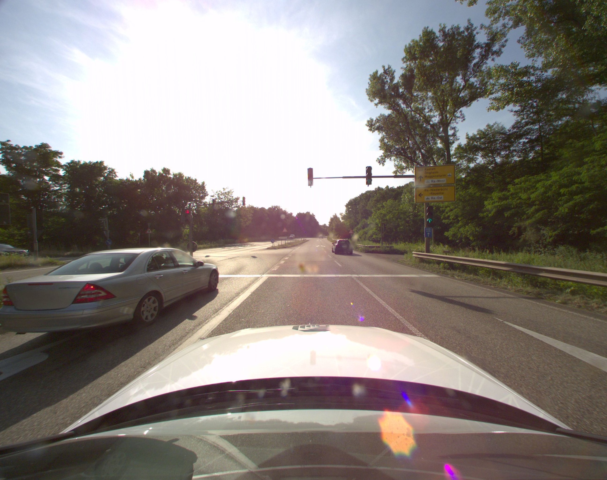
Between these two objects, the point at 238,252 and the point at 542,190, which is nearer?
the point at 542,190

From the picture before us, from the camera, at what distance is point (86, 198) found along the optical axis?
119 feet

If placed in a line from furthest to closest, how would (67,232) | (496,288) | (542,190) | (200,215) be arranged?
(200,215), (67,232), (542,190), (496,288)

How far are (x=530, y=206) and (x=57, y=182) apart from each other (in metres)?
56.4

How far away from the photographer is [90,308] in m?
3.23

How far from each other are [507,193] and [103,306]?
91.0 ft

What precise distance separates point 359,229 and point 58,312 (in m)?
66.2

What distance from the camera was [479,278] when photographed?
814cm

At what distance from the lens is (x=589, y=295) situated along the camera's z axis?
18.0ft

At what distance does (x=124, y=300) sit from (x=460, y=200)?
3340 centimetres

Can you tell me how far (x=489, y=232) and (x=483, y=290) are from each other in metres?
22.2

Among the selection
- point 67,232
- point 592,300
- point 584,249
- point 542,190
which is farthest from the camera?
point 67,232

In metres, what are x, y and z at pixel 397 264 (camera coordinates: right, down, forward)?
(5.31, 1.50, 13.37)

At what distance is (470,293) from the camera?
6.30 meters

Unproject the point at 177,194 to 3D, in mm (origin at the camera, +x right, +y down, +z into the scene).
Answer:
(-23052, -7742, 40248)

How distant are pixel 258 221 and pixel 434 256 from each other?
231 ft

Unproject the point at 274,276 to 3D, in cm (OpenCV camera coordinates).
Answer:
(-134, 151, 907)

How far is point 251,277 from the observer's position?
351 inches

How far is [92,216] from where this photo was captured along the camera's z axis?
120ft

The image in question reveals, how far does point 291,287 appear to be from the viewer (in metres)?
7.01

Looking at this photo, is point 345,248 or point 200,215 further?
point 200,215

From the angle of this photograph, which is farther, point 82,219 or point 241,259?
point 82,219

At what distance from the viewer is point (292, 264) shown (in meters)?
13.4
